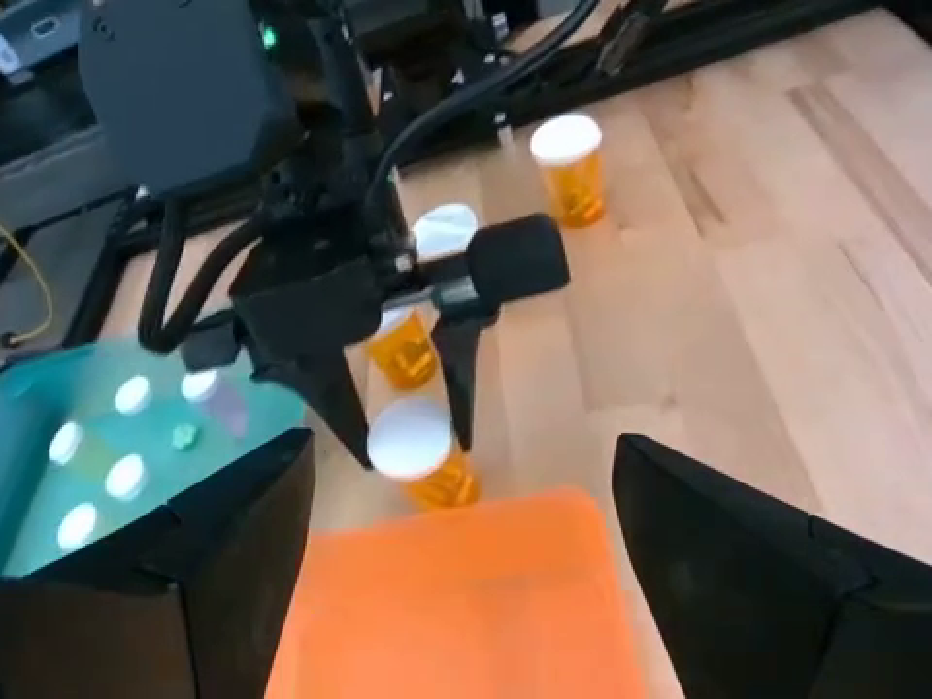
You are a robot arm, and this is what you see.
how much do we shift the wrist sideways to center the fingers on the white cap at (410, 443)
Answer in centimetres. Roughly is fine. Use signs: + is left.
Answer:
1
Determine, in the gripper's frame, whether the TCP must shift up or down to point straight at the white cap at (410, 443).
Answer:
down
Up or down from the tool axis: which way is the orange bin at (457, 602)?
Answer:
down
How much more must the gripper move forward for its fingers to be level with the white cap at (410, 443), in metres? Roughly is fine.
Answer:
0.18
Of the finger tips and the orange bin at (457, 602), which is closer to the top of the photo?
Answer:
the finger tips
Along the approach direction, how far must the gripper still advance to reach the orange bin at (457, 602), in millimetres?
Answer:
171
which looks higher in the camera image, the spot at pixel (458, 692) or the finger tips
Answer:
the finger tips
